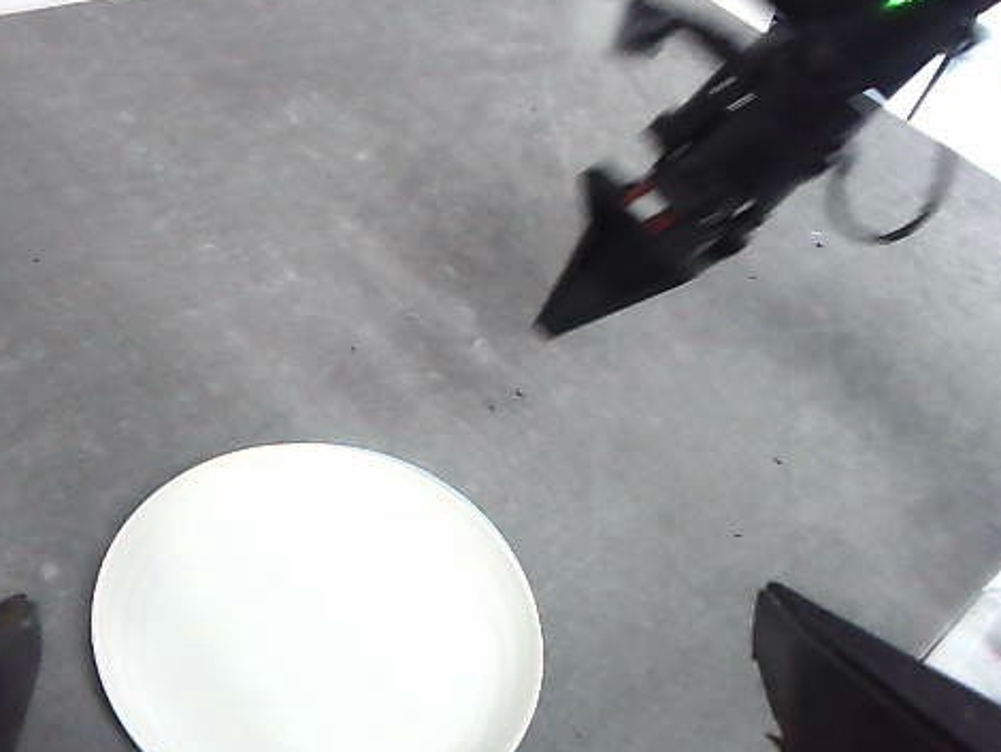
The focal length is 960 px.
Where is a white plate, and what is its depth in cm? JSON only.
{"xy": [316, 633], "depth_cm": 46.3}
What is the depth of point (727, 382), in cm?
64.2
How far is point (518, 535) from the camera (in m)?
0.52
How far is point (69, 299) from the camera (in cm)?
58.4
